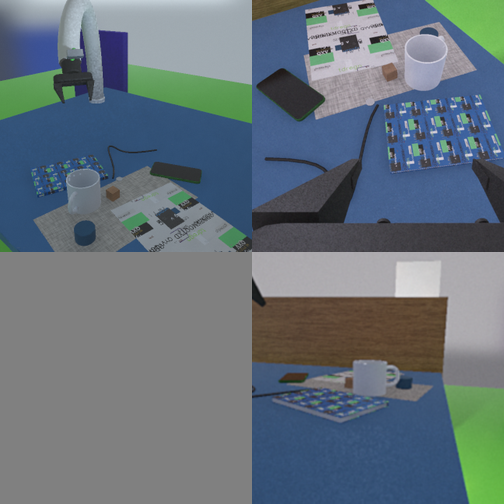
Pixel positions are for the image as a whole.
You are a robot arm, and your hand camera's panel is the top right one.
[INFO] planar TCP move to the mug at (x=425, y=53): right: 4.2 centimetres, then up: 9.9 centimetres
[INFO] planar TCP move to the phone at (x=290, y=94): left: 25.3 centimetres, then up: 1.3 centimetres
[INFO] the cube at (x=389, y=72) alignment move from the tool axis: left: 4.0 centimetres, then up: 5.8 centimetres
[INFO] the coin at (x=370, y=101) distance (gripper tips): 28.3 centimetres
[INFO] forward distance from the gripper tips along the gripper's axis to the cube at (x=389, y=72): 30.0 centimetres
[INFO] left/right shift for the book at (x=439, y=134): right: 5.9 centimetres
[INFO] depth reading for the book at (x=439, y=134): 34.8 centimetres
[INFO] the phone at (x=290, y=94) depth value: 39.5 centimetres
